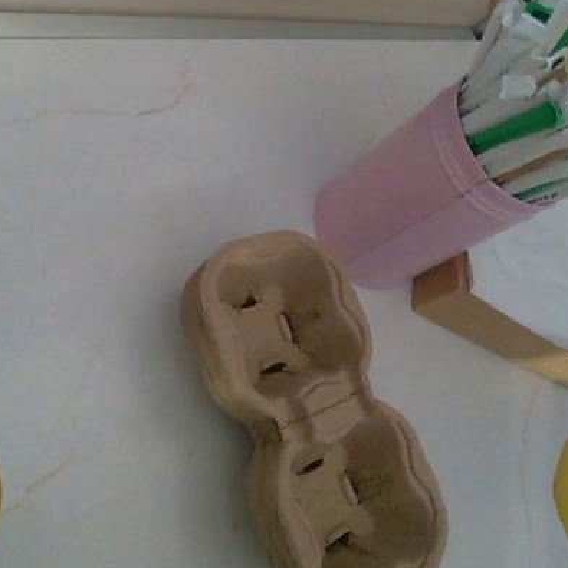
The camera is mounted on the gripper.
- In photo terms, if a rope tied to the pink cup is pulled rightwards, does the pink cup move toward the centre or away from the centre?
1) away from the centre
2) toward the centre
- 1)
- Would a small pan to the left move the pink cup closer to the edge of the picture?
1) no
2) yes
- 2)
